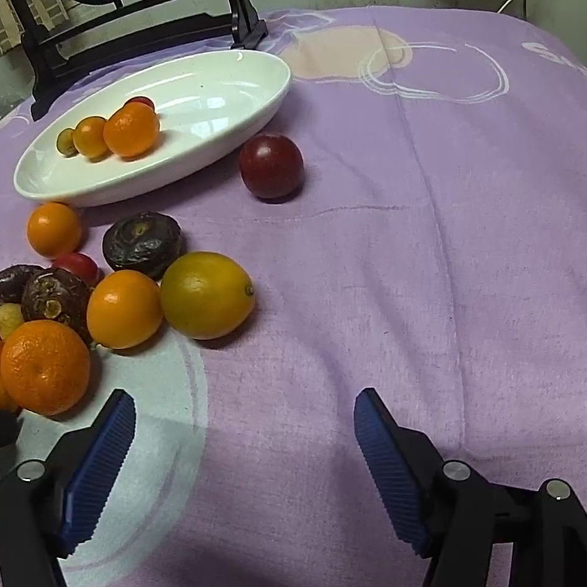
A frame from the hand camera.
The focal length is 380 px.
Input: How far should the jaws open to grab the dark red fruit at x=273, y=168? Answer in a sentence.
Output: The real-world width of the dark red fruit at x=273, y=168 is close to 3.7 centimetres.
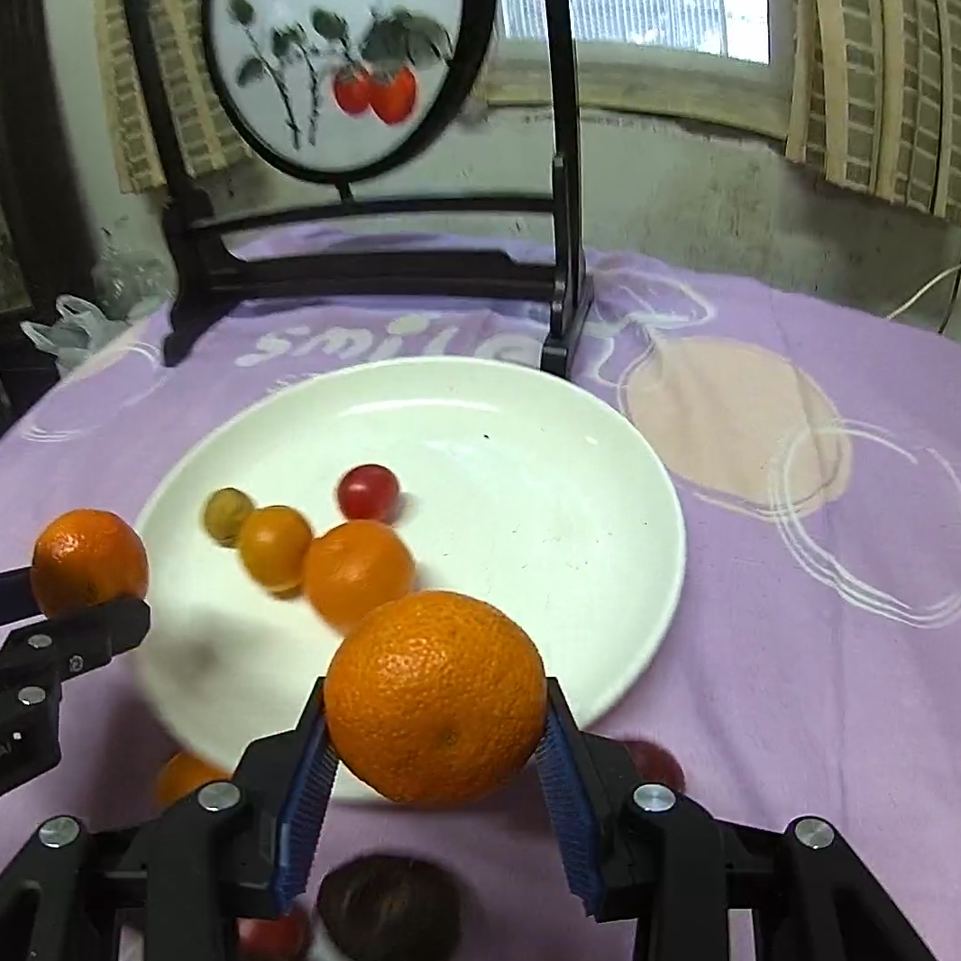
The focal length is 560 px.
Input: How far should the jaws open to grab the orange at x=437, y=683? Answer in a sentence.
Output: The real-world width of the orange at x=437, y=683 is close to 4.1 centimetres.
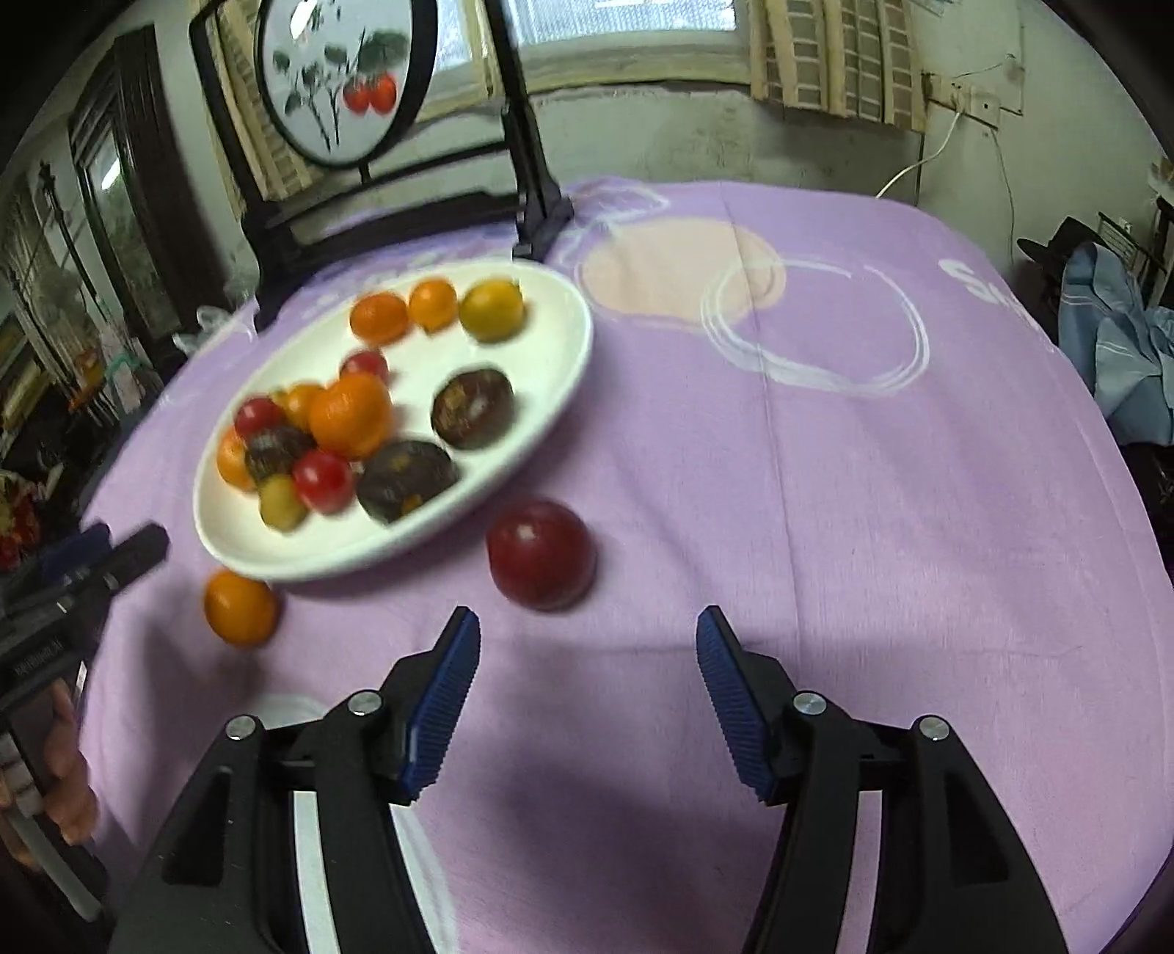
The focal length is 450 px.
Input: How far should the jaws open to grab the dark red tomato at x=540, y=548? Answer in a sentence.
Output: The real-world width of the dark red tomato at x=540, y=548 is close to 3.6 centimetres.
